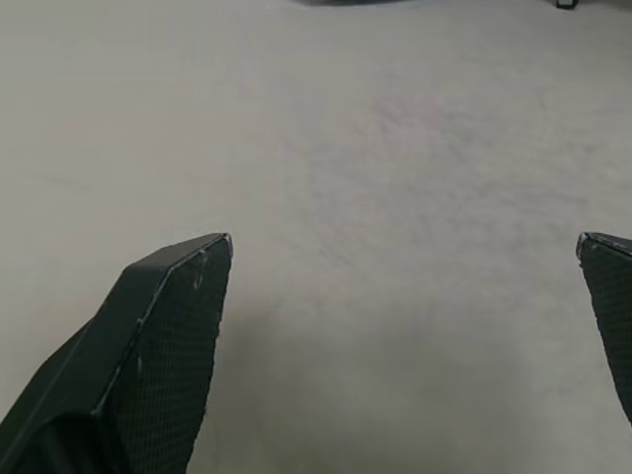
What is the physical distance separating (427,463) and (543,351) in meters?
0.050

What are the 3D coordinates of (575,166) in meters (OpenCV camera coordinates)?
(0.110, -0.030, 0.222)

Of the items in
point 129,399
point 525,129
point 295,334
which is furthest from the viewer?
point 525,129

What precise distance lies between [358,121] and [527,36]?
13.0 centimetres

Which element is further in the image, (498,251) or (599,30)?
(599,30)

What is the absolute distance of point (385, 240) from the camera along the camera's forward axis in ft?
0.654

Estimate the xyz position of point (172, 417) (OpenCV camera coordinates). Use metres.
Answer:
(-0.019, 0.024, 0.075)

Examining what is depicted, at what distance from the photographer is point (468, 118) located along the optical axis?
25.3cm

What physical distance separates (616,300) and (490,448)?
0.071 m

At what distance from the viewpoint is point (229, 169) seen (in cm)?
24.0

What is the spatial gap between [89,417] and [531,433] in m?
0.121

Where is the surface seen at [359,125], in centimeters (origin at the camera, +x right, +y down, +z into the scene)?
(2.1, -5.4, 25.6)

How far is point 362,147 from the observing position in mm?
243

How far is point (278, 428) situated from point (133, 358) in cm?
9.2

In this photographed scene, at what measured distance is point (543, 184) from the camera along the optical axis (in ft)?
0.708

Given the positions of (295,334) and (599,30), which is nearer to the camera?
(295,334)

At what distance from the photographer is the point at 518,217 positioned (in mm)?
203

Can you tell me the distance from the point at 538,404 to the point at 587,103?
0.557 ft

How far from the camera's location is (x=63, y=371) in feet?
0.209

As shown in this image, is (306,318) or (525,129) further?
(525,129)

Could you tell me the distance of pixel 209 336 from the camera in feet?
0.296

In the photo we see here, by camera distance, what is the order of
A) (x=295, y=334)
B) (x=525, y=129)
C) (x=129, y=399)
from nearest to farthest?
(x=129, y=399)
(x=295, y=334)
(x=525, y=129)

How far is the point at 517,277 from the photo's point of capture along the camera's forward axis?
0.182m
